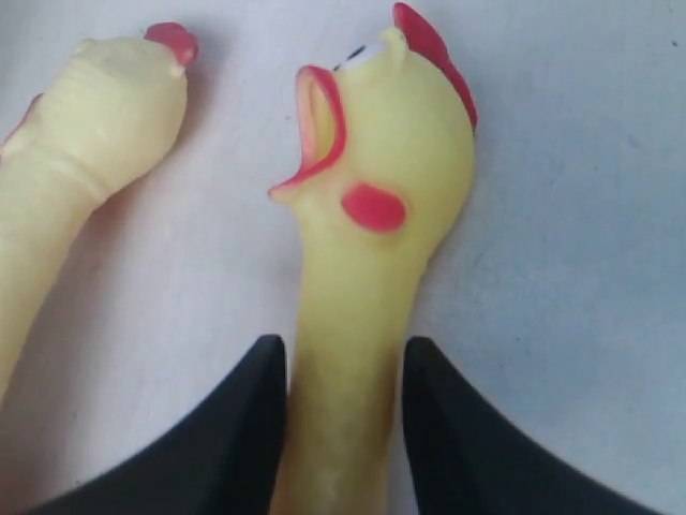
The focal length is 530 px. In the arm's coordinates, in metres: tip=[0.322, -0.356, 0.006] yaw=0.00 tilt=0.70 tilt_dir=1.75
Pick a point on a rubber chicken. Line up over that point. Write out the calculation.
Rubber chicken: pixel (379, 188)
Spot straight below the gripper: (349, 374)
Gap right in the image ≈ 0.009 m
Gap up in the image ≈ 0.038 m
Image right, in the arm's axes = (cos(yaw), sin(yaw)) = (cos(0.00), sin(0.00)) = (1.000, 0.000)
Image up, in the arm's axes = (-sin(yaw), cos(yaw)) = (0.000, 1.000)
Move = gap right × image right + gap up × image up = 0.009 × (1.000, 0.000) + 0.038 × (0.000, 1.000) = (0.009, 0.038) m
Goal = tip + move = (0.322, -0.356) + (0.009, 0.038) = (0.331, -0.318) m
Length of the move = √(0.009² + 0.038²) = 0.039 m
Lined up before moving (within 0.02 m)? 0.039 ≥ 0.02, so no
